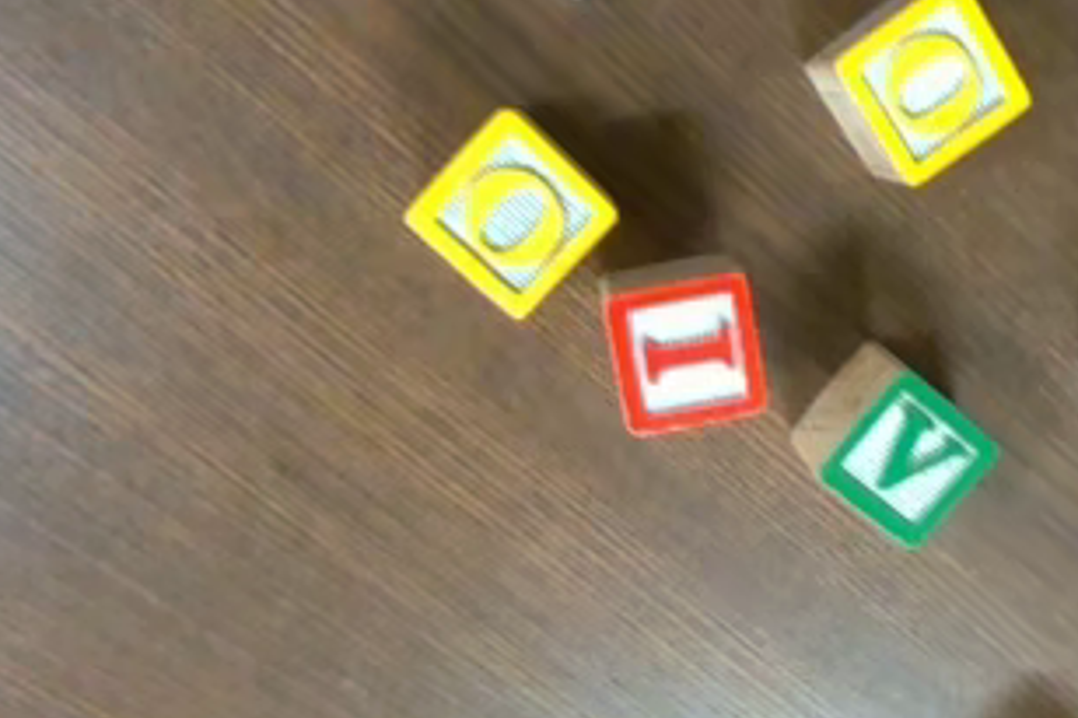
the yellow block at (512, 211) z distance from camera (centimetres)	22.2
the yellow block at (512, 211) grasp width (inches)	1.2
